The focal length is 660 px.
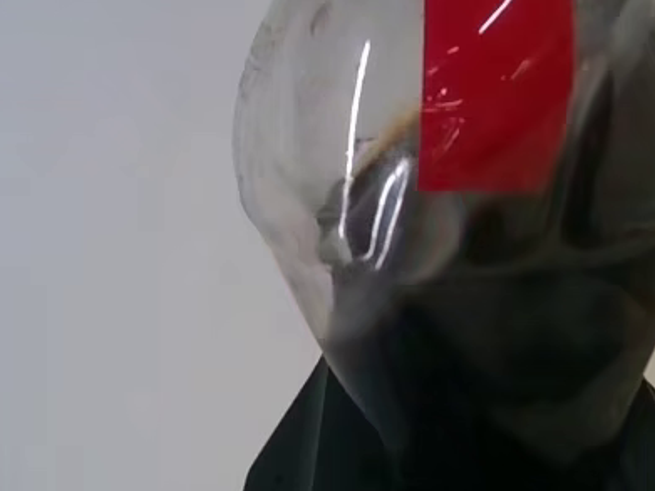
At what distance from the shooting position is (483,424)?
60 millimetres

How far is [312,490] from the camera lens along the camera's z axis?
63mm

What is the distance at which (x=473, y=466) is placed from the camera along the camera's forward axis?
62 mm

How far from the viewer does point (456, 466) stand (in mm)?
62

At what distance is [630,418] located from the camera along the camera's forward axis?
0.068 meters

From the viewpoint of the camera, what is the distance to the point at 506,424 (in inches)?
2.35

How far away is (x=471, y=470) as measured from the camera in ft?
0.202
